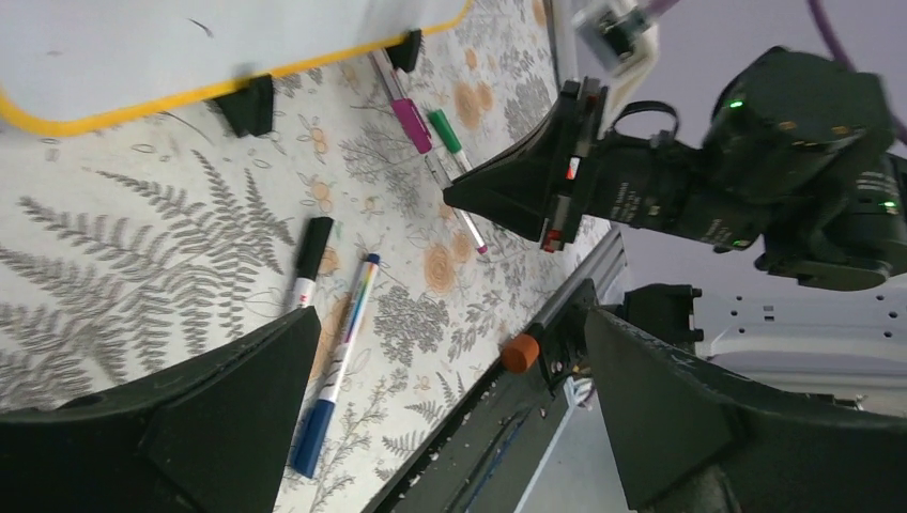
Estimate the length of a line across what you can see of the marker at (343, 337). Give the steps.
Real span ~ 13.7 cm
Edges: (300, 472), (370, 255)
Span in the image = sqrt((370 - 300)**2 + (472 - 255)**2) = 228 px
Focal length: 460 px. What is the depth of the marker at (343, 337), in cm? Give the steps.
Distance = focal length * real span / span in the image = 460 * 13.7 / 228 = 27.6 cm
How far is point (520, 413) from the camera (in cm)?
46.2
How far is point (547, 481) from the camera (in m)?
0.490
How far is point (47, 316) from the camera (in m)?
0.176
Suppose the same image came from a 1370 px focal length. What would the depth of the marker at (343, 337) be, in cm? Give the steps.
Distance = focal length * real span / span in the image = 1370 * 13.7 / 228 = 82.3 cm
